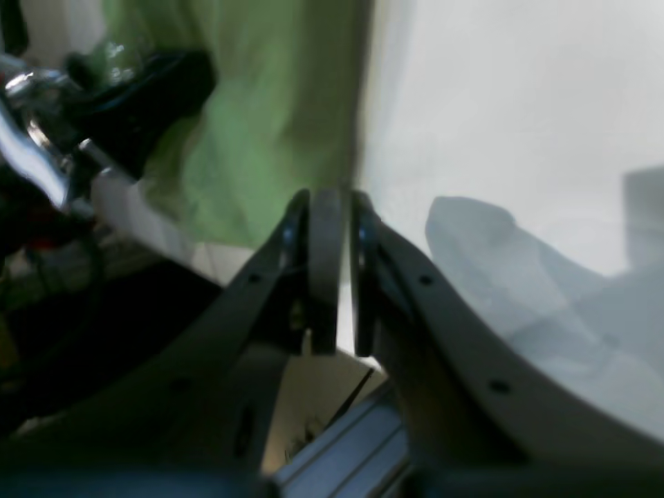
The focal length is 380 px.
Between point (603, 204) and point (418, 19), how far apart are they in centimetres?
9.4

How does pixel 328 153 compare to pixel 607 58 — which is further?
pixel 328 153

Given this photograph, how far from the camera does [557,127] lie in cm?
12.1

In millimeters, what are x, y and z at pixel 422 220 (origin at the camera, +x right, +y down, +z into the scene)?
(40, -13, 169)

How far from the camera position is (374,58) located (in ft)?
0.532

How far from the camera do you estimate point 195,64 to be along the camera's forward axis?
0.250m

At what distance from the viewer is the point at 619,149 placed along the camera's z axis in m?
0.111

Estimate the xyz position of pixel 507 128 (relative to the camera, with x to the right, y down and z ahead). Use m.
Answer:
(0.062, -0.042, 0.133)

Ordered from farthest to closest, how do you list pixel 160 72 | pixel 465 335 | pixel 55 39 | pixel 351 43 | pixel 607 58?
pixel 55 39, pixel 160 72, pixel 351 43, pixel 607 58, pixel 465 335

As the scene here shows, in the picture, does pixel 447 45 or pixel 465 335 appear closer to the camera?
pixel 465 335

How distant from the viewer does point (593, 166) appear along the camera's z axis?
0.385 feet

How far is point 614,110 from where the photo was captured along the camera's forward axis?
0.109 metres

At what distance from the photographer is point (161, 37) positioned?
0.840 feet

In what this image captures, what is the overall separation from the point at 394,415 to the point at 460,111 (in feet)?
0.819

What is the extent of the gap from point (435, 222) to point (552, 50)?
0.073 meters

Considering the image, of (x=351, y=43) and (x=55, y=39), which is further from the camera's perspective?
(x=55, y=39)

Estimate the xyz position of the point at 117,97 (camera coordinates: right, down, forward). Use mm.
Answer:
(-137, -96, 243)

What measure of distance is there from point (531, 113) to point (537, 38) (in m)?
0.023

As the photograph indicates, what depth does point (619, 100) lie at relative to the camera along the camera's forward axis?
0.108 m

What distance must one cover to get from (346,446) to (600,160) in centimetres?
25.8

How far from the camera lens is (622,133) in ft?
0.359

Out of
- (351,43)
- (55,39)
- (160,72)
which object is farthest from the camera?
(55,39)
